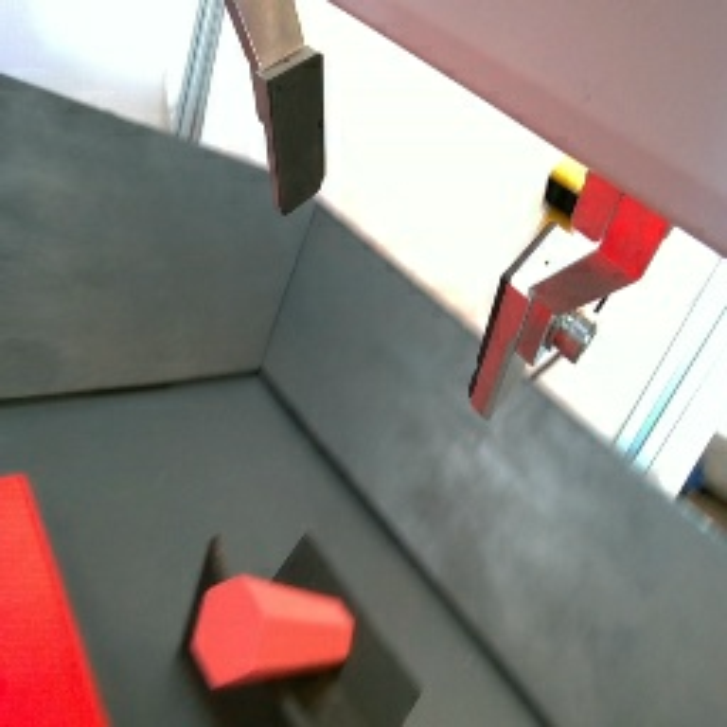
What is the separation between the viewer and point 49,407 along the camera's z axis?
14.63 inches

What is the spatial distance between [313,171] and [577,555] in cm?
38.7

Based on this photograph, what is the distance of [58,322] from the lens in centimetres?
38.1

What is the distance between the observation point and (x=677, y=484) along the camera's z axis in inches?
19.09

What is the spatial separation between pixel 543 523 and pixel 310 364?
288 millimetres

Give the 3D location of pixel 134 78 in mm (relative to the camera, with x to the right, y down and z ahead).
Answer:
(-452, -445, 905)

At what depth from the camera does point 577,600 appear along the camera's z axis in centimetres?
40.0

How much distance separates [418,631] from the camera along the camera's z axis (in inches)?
15.13

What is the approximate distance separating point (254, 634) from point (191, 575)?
166mm

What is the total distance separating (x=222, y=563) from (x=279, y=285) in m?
0.374

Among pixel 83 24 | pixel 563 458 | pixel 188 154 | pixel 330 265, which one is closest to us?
pixel 563 458

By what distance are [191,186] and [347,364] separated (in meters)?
0.235

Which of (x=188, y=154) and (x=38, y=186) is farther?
(x=188, y=154)

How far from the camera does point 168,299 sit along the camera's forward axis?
1.523 feet

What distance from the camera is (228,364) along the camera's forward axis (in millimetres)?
517

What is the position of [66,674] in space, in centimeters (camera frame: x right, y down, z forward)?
(-13.1, 10.5, 20.0)

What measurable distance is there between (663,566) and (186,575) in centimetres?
41.2

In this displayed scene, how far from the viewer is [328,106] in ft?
2.438

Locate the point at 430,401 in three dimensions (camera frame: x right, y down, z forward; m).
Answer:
(0.085, 0.030, 0.502)

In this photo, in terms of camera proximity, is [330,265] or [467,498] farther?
[330,265]

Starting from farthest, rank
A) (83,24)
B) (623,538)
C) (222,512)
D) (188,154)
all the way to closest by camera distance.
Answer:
(83,24)
(188,154)
(623,538)
(222,512)

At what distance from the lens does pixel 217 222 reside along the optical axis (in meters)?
0.520

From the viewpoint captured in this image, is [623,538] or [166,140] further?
[166,140]
